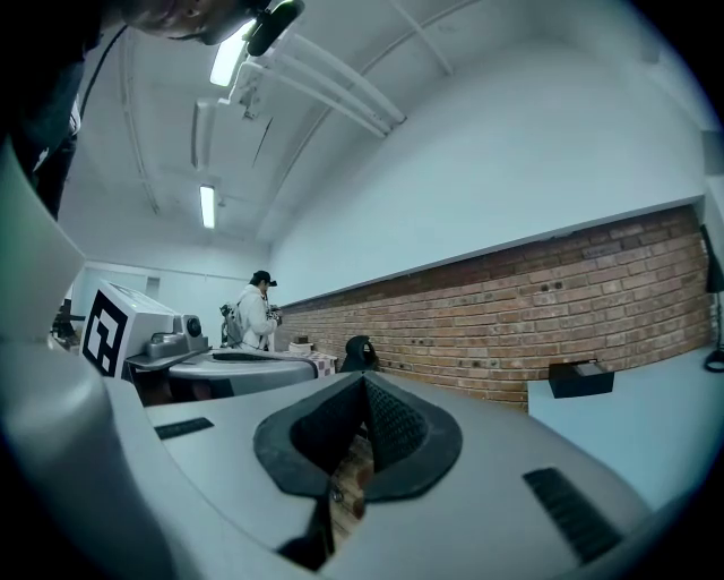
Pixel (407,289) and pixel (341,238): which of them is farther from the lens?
Pixel (341,238)
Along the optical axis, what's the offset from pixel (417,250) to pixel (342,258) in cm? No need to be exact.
59 centimeters
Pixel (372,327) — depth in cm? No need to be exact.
140 centimeters
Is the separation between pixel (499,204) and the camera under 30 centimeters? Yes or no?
No
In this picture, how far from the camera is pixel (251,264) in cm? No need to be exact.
367 centimeters
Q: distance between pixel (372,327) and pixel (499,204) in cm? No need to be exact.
120 centimeters
